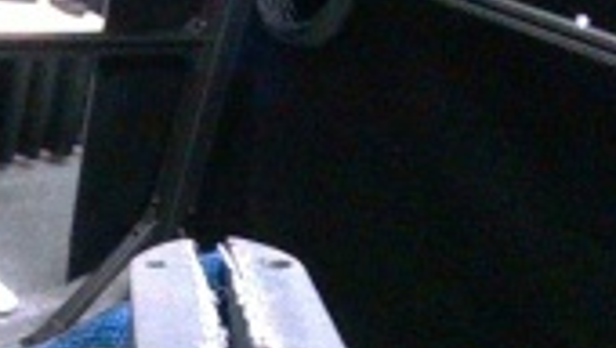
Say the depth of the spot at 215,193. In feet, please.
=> 6.5
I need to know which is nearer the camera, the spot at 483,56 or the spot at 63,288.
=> spot at 483,56
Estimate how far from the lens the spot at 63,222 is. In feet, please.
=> 7.8
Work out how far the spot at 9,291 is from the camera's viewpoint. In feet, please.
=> 6.3
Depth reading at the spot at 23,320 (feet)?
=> 6.1
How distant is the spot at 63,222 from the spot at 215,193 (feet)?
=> 2.2
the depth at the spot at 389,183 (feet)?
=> 5.6
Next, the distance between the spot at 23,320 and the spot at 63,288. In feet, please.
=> 0.7
